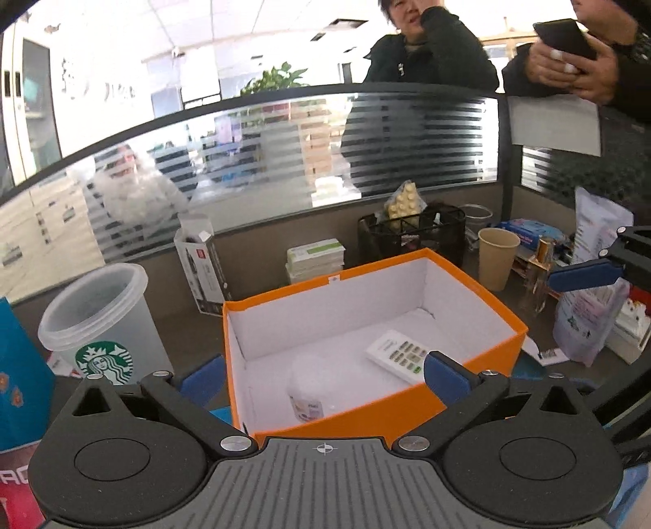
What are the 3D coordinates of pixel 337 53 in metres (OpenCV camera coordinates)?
(0.176, -3.820, 4.064)

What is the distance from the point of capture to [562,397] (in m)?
0.068

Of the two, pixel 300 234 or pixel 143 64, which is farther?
pixel 143 64

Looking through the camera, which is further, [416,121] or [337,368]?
[416,121]

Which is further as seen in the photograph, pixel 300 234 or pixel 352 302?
pixel 300 234

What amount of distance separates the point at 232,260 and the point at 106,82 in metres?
3.168

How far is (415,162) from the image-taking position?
1.798ft

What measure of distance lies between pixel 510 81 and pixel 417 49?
30.7 cm

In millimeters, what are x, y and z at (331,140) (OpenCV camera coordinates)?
(9, -242, 486)

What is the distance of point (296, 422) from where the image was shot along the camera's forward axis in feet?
1.044

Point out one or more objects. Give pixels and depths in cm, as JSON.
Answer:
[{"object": "white bottle", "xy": [306, 390], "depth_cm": 26.7}]

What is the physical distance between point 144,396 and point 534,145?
0.753 metres

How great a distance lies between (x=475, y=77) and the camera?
19.18 inches

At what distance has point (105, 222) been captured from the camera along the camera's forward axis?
422 millimetres

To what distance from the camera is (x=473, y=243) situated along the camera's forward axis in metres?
0.591

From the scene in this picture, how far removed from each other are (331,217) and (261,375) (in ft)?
0.999

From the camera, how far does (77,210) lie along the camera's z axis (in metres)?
0.390

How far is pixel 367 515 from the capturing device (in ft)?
0.124
